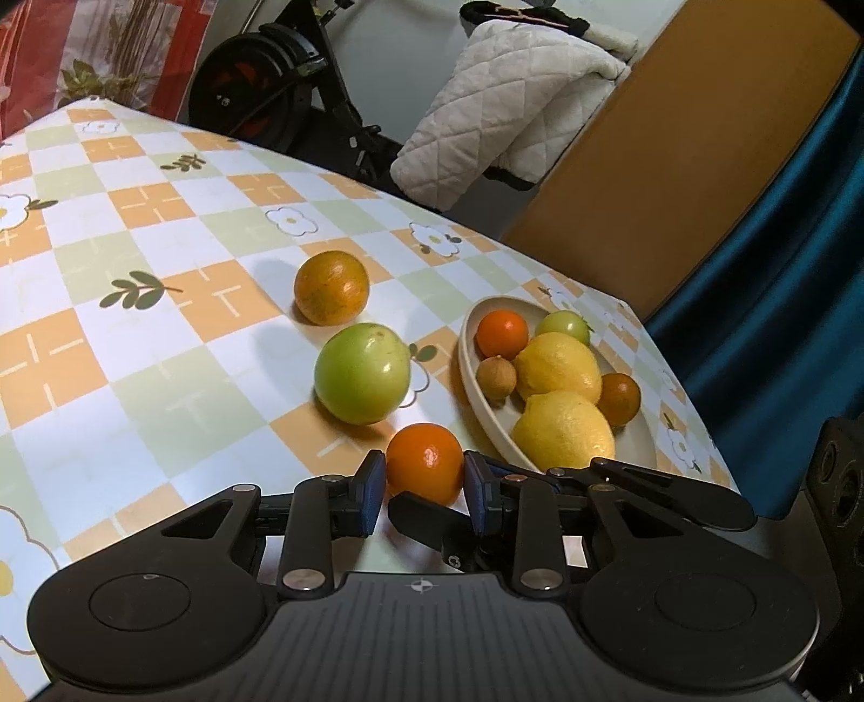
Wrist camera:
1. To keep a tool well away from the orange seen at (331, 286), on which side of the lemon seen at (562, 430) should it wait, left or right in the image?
Right.
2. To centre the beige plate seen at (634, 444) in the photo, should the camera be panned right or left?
Right.
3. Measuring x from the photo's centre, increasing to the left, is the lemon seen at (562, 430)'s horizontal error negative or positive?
Negative.
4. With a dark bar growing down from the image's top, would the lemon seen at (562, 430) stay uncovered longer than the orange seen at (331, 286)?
Yes.
